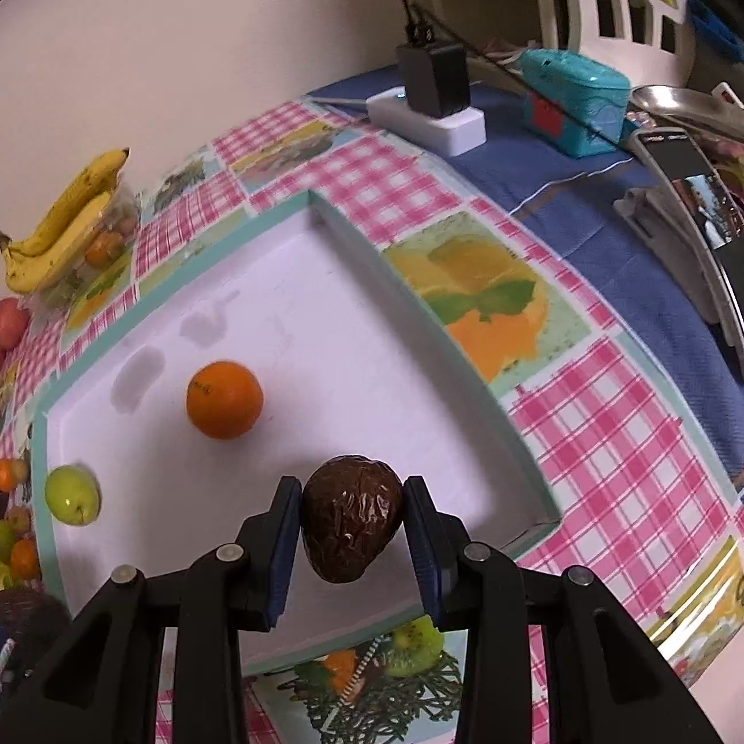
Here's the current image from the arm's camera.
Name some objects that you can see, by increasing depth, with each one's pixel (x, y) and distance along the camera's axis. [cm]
1. orange fruit: [224, 399]; 15.4 cm
2. green apple: [73, 497]; 16.5 cm
3. white tray: [345, 358]; 17.9 cm
4. white power strip: [456, 134]; 21.3 cm
5. orange fruit: [107, 246]; 30.1 cm

